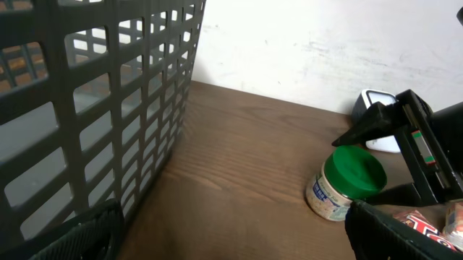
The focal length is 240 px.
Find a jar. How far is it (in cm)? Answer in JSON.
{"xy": [351, 179], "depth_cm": 26.3}
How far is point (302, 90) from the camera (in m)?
0.60
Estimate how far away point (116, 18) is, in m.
0.10
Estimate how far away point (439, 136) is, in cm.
19.9
